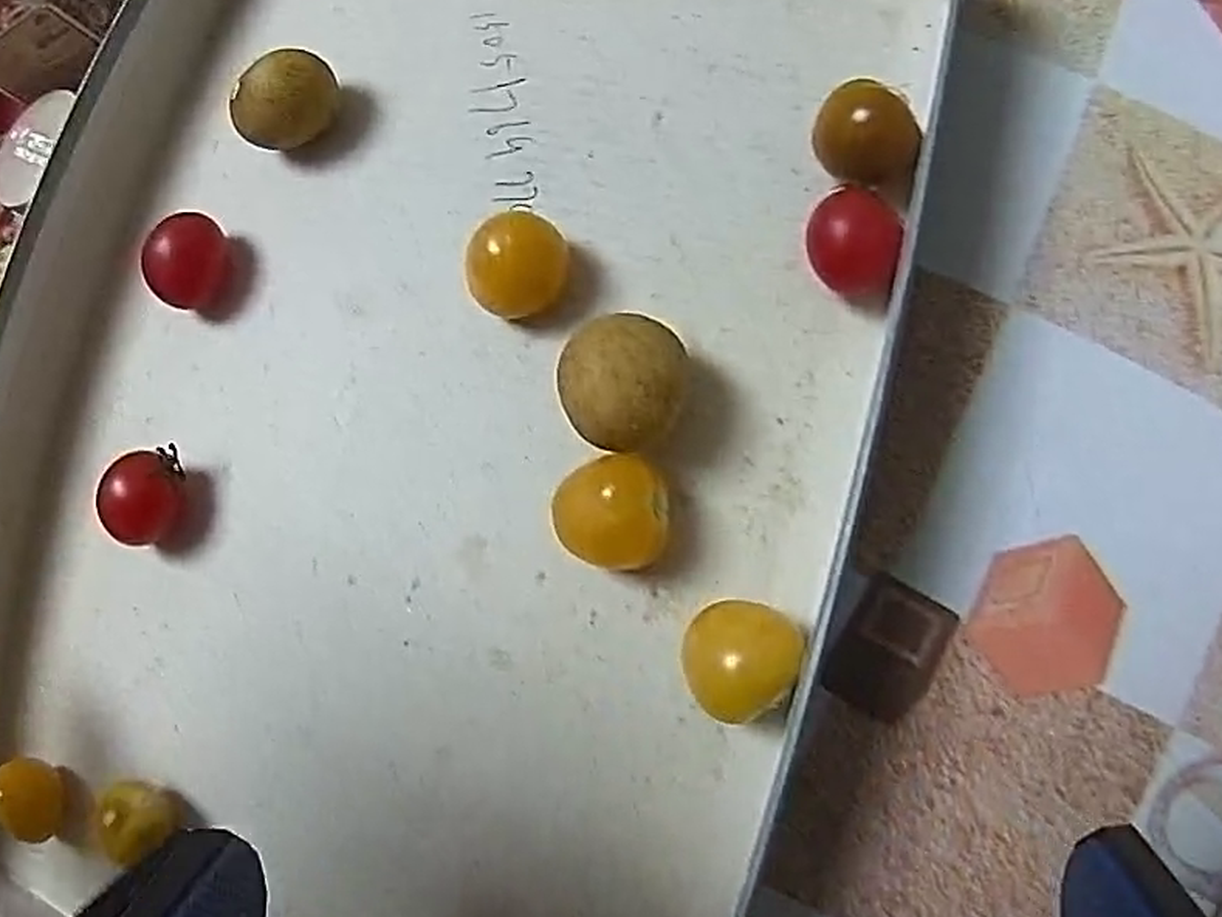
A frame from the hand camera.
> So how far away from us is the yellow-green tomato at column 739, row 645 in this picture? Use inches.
6.3 inches
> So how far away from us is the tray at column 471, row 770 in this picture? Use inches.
7.4 inches
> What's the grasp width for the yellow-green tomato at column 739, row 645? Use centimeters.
2.0 centimeters
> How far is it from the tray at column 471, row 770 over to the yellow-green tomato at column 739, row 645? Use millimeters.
66 millimeters
